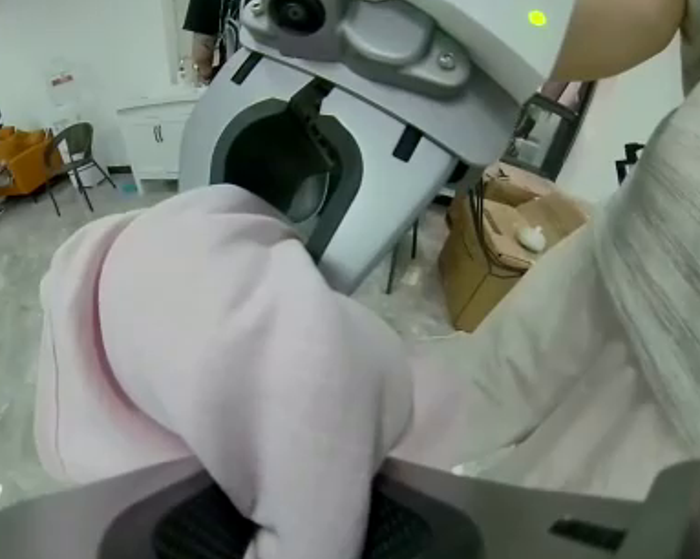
Let me know the depth of the surface at (156,194). Measure in meters.
~2.01 meters
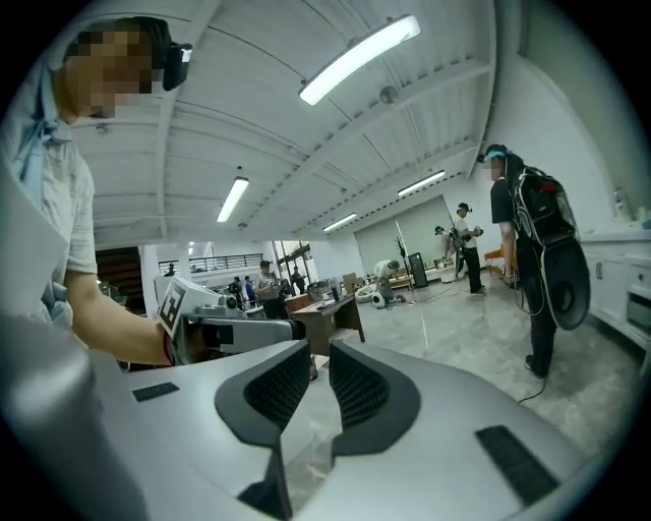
Let me know the depth of the surface at (370,340). Measure in meters.
~2.13 meters
